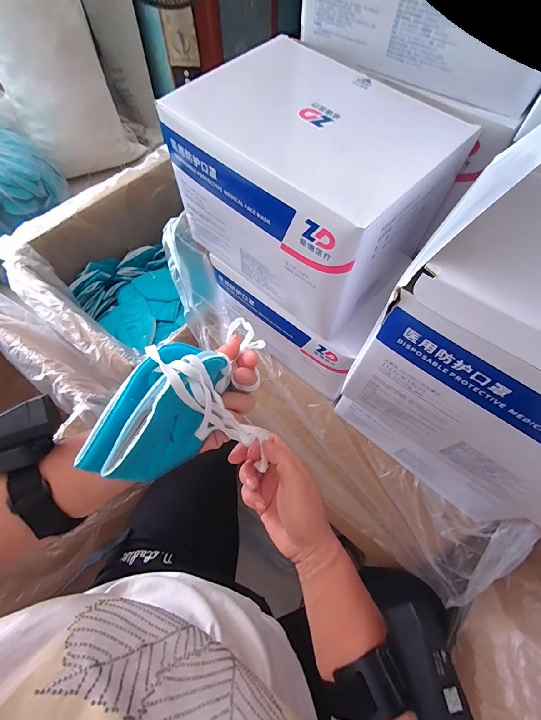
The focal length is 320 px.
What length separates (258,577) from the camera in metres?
0.803

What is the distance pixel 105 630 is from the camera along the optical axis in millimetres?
204

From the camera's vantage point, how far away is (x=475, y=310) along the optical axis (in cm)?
18.7

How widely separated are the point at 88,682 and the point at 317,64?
543mm

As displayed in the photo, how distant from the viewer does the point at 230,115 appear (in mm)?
313

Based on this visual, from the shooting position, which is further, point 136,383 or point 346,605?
point 346,605

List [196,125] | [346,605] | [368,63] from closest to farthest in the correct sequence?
[346,605] → [196,125] → [368,63]

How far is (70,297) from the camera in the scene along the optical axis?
28.93 inches

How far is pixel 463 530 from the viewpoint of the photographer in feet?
1.605

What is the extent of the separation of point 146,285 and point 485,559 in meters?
0.881

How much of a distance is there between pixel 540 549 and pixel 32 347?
0.933 metres

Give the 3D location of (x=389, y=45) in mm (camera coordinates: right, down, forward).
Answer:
(123, -326, 336)

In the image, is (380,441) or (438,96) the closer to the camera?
(438,96)

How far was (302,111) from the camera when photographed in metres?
0.325

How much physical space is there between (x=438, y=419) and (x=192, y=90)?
39.7 centimetres

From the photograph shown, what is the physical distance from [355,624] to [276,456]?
0.144m

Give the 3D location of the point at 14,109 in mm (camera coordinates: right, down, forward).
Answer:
(-1113, -1092, 1412)

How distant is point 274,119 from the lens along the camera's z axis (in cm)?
31.9

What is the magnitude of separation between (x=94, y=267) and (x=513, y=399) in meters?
0.884

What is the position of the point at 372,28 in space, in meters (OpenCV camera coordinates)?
(0.105, -0.343, 0.336)

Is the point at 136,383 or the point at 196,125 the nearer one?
the point at 136,383

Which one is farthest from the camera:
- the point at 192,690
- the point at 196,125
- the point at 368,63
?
the point at 368,63

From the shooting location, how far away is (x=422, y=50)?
0.325 m
